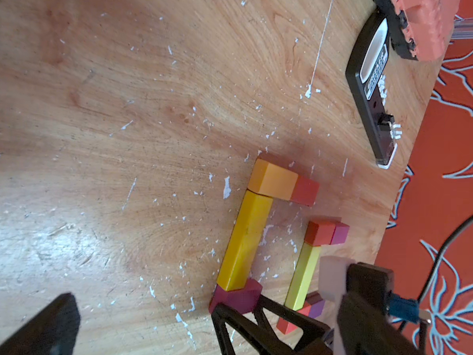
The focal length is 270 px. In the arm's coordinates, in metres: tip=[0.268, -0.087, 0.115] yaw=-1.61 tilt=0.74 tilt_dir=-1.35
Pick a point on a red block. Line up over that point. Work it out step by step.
Red block: at (240, 299)
Going straight down, the gripper lands at: (102, 205)
Offset right in the picture: about 0.119 m
Offset up in the picture: about -0.133 m
Picture right, in the arm's axes = (cos(yaw), sin(yaw)) = (cos(-1.61), sin(-1.61)) = (-0.039, -0.999)
Picture up, in the arm's axes = (-sin(yaw), cos(yaw)) = (0.999, -0.039)
Move = offset right * picture right + offset up * picture up = 0.119 * (-0.039, -0.999) + (-0.133) * (0.999, -0.039) = (-0.138, -0.114) m
New position = tip + move = (0.268, -0.087) + (-0.138, -0.114) = (0.130, -0.201) m
Length of the move = sqrt((-0.138)^2 + (-0.114)^2) = 0.179 m
Lined up before the move (within 0.02 m)? 0.179 >= 0.02, so no
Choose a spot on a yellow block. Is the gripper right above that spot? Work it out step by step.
Yellow block: at (256, 205)
Going straight down, the gripper lands at: (102, 205)
Offset right in the picture: about 0.138 m
Offset up in the picture: about -0.041 m
Picture right, in the arm's axes = (cos(yaw), sin(yaw)) = (cos(-1.61), sin(-1.61)) = (-0.039, -0.999)
Picture up, in the arm's axes = (-sin(yaw), cos(yaw)) = (0.999, -0.039)
Move = offset right * picture right + offset up * picture up = 0.138 * (-0.039, -0.999) + (-0.041) * (0.999, -0.039) = (-0.046, -0.136) m
New position = tip + move = (0.268, -0.087) + (-0.046, -0.136) = (0.222, -0.223) m
Length of the move = sqrt((-0.046)^2 + (-0.136)^2) = 0.144 m
Lined up (within 0.02 m)? 0.144 >= 0.02, so no
